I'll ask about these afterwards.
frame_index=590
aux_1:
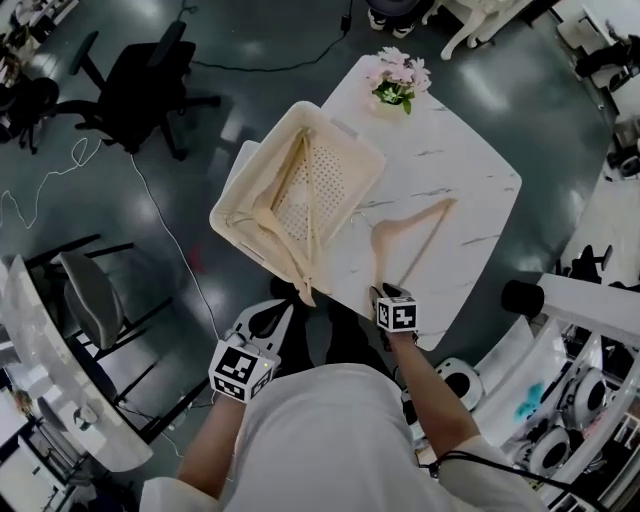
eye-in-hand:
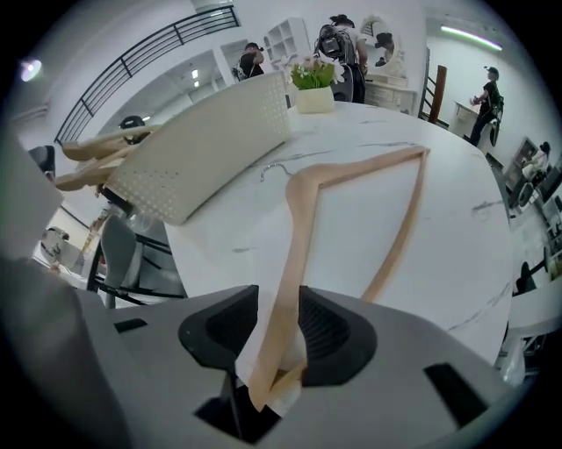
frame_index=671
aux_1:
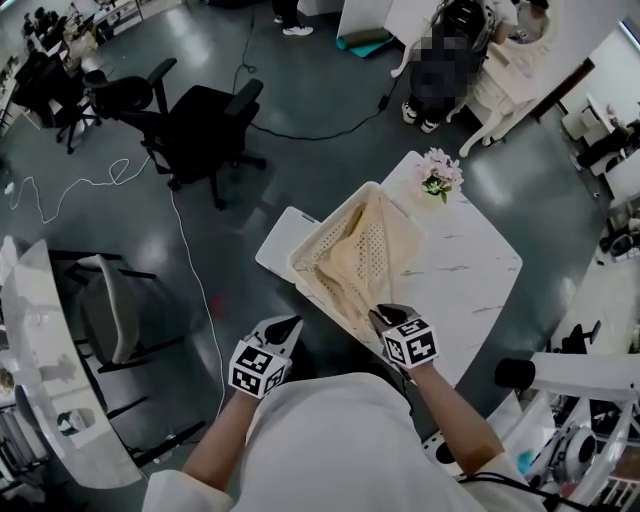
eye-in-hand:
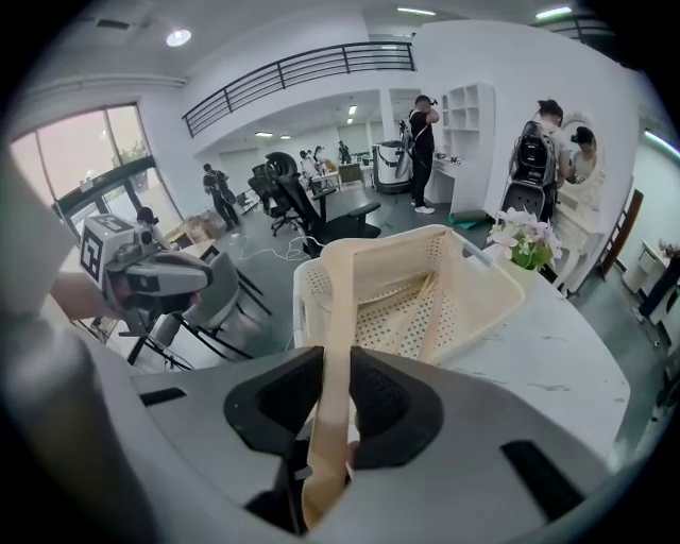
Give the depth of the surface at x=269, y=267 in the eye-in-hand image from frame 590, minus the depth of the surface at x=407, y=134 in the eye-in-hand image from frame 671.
-157.4 cm
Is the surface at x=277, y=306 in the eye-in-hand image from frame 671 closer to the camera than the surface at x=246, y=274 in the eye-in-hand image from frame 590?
No
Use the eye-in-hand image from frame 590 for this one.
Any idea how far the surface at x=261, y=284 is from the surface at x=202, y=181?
Roughly 18.8 cm
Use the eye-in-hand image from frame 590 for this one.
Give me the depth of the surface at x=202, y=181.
Roughly 20.0 cm
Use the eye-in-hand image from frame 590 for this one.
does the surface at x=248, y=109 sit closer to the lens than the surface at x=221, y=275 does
No
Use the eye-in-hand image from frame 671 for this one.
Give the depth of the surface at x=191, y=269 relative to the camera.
Roughly 14.8 cm
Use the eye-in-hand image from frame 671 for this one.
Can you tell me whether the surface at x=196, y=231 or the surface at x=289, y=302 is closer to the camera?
The surface at x=289, y=302
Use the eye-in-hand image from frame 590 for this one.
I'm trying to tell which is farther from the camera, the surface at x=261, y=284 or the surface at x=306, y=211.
The surface at x=306, y=211
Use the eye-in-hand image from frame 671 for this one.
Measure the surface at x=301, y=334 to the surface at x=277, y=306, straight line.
Roughly 139.4 cm
